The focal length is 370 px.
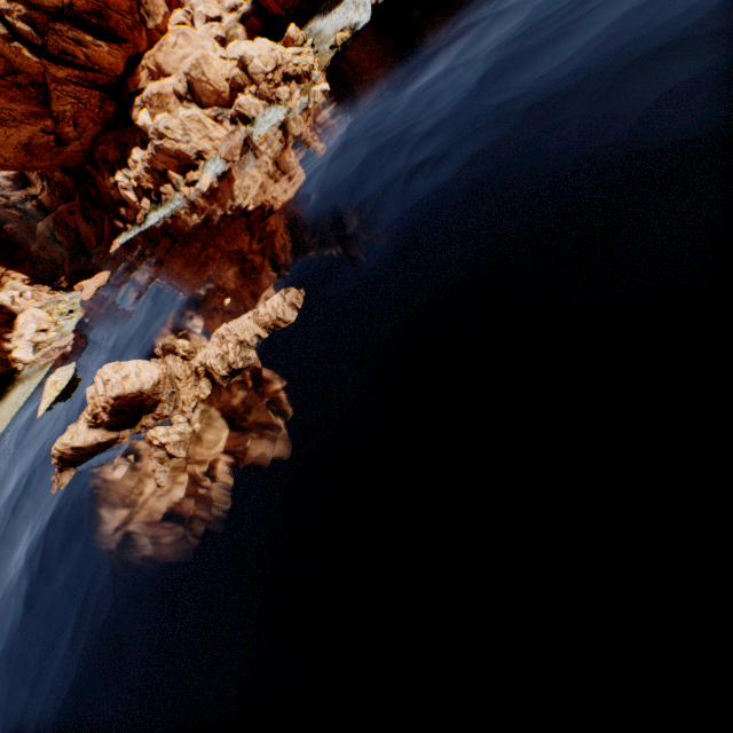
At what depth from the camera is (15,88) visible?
41.9 meters

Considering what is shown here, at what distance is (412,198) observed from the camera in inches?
597

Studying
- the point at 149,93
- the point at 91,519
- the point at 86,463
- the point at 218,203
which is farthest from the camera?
the point at 149,93

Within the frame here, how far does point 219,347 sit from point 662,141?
16.8 metres

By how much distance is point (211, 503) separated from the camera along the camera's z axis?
12.1 m

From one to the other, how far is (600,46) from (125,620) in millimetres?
25605

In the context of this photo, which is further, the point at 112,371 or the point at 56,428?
the point at 56,428

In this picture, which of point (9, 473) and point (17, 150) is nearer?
point (9, 473)

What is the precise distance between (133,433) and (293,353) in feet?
34.0

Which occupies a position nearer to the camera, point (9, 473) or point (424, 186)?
point (424, 186)

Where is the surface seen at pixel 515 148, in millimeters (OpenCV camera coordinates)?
(5340, -7795, 13094)

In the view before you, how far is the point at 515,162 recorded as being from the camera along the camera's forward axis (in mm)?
12680

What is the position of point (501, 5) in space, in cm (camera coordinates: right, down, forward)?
(767, -2060, 2089)

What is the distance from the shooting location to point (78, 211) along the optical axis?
67.7 meters

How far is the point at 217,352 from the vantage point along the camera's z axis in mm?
16406

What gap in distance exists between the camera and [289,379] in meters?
13.4

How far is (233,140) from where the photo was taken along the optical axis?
122ft

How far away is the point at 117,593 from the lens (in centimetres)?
1237

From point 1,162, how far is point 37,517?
174ft

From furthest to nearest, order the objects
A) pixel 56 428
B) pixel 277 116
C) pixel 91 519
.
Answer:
1. pixel 277 116
2. pixel 56 428
3. pixel 91 519

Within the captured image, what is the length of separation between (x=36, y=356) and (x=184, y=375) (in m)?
31.6

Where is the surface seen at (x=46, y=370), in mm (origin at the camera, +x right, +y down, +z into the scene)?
(-31771, 398, 36375)

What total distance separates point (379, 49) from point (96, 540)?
3874 cm
